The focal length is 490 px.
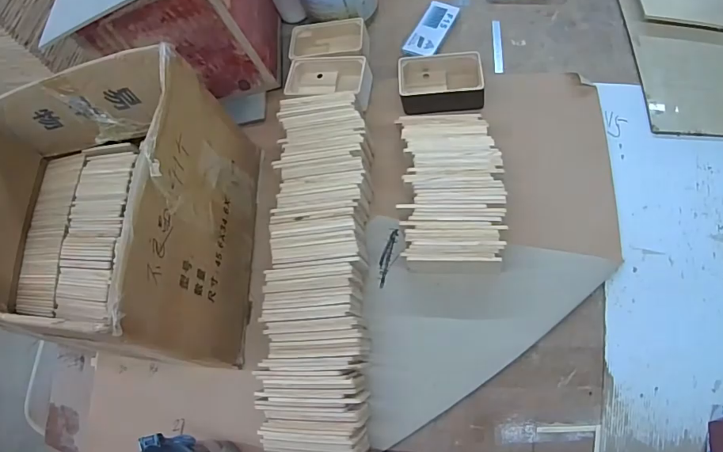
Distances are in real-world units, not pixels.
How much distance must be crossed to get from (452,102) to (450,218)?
0.212 meters

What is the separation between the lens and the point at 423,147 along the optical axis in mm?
641

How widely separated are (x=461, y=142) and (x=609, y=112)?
26.0cm

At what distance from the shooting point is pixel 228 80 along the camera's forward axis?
773 millimetres

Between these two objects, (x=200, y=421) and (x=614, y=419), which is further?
(x=200, y=421)

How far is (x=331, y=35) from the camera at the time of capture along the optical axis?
2.584 ft

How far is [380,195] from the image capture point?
2.320 ft

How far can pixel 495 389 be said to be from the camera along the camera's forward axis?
58.4 centimetres

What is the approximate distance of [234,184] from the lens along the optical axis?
0.667 metres

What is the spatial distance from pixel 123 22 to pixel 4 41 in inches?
42.34

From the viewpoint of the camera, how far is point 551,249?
24.32 inches

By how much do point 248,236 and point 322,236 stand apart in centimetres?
13.0

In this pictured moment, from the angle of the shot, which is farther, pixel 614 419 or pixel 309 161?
pixel 309 161

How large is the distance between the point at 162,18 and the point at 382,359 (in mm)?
565

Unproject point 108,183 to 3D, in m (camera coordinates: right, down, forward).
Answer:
(-0.432, -0.067, 0.753)

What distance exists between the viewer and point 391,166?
716 millimetres

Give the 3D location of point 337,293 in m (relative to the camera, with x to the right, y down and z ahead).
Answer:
(-0.029, 0.084, 0.601)

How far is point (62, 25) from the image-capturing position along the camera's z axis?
55.5cm

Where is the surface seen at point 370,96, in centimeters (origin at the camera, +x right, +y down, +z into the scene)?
(1.5, -20.7, 76.6)

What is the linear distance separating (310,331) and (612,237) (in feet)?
1.388
